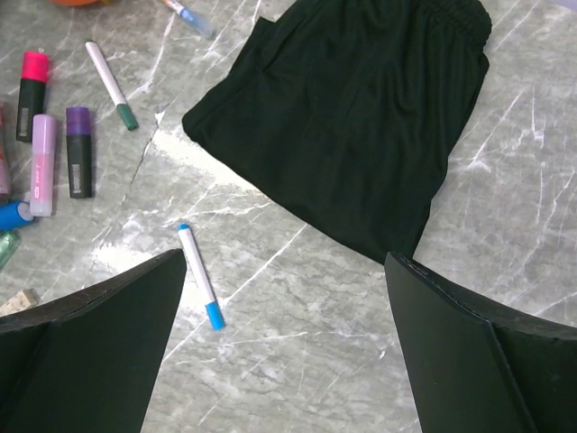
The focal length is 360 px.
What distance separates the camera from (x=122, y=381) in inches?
3.86

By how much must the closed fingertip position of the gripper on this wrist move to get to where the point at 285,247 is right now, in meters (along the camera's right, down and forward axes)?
(-0.005, 0.018, 0.243)

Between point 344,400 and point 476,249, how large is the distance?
0.214m

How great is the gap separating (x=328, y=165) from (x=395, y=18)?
0.524 ft

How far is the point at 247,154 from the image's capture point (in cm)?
37.4

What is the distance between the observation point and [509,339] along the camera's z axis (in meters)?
0.062

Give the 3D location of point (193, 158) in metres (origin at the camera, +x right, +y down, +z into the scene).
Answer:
(-0.117, -0.064, 0.407)

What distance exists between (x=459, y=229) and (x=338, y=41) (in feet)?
0.780

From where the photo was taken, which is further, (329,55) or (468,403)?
(329,55)

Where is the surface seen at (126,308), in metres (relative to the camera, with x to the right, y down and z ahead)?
(-0.048, 0.027, 0.100)

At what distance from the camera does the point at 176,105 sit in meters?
0.412

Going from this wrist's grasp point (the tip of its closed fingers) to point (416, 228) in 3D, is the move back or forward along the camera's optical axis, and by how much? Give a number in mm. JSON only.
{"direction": "forward", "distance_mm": 202}

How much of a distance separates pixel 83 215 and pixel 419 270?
16.37 inches

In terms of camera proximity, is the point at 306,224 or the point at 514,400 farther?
the point at 306,224

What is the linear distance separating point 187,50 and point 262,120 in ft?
0.447

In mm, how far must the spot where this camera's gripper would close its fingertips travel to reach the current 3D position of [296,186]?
224

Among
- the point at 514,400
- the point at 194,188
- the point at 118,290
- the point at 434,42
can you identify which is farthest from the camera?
the point at 194,188

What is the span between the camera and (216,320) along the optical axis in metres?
0.388

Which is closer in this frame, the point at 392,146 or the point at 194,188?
the point at 392,146

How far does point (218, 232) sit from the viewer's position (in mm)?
399

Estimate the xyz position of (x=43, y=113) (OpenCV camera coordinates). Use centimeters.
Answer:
(-30.5, -12.3, 42.5)

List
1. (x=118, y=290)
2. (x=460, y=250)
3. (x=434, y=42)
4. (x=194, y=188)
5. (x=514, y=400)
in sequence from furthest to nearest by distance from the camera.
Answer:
1. (x=194, y=188)
2. (x=460, y=250)
3. (x=434, y=42)
4. (x=118, y=290)
5. (x=514, y=400)

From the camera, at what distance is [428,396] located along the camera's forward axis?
0.331ft

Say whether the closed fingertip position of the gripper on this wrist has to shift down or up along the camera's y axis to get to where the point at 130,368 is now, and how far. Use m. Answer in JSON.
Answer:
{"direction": "down", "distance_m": 0.027}

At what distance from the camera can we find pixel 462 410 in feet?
0.265

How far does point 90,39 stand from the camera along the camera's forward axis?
427 millimetres

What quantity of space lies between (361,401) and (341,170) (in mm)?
246
